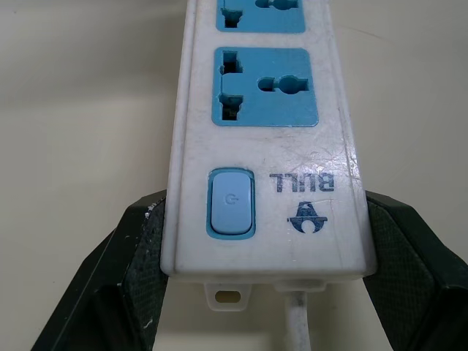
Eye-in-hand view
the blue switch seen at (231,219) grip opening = 11mm.
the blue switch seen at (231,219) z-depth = 76mm.
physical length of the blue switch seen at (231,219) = 20mm.
